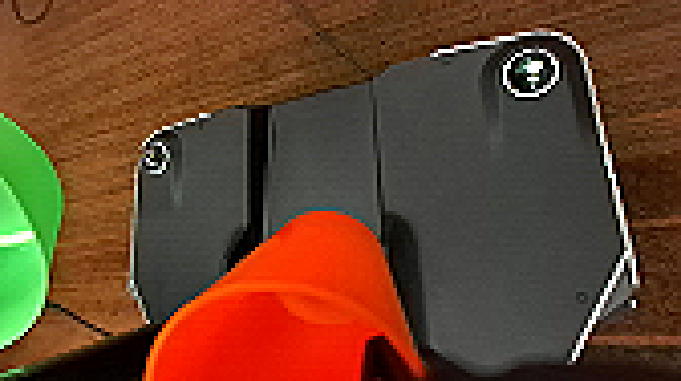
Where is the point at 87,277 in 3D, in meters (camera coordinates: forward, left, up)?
(1.056, 0.729, -0.253)

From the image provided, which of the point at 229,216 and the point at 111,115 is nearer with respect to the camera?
the point at 229,216

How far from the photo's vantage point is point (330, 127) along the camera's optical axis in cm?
53.5

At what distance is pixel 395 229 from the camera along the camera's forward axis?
41.8 centimetres

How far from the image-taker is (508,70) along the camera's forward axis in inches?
15.45

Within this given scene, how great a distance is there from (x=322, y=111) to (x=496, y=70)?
0.247m

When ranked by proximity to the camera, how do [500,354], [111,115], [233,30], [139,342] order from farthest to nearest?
[111,115] → [233,30] → [500,354] → [139,342]

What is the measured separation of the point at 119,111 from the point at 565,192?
1095 mm

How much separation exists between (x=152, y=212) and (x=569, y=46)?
24.05 inches

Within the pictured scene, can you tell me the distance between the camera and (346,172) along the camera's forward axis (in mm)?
501

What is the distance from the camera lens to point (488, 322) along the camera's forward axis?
1.213 feet

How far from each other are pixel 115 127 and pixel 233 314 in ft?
3.632

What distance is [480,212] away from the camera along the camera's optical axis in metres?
0.389

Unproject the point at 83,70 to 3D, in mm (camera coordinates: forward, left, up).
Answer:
(1101, 773, 360)

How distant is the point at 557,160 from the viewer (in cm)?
37.0

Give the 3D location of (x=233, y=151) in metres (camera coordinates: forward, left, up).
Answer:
(0.548, 0.159, 0.057)

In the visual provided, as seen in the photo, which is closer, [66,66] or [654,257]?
[654,257]

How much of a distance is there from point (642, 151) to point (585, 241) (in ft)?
1.112

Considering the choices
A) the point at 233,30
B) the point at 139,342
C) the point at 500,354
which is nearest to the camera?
the point at 139,342

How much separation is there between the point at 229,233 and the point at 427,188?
286 millimetres

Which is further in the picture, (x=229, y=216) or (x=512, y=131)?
(x=229, y=216)

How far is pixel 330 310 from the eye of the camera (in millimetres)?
134

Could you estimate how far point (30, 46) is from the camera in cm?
120.9
